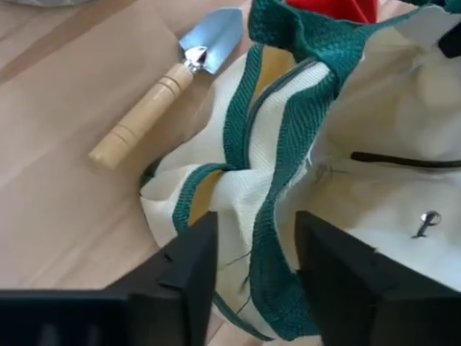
- width of the wooden tool handle located at <109, 153> in scene: 1.7 cm
- 3D distance between the bag located at <314, 120> and the wooden tool handle located at <109, 153>: 13.3 cm
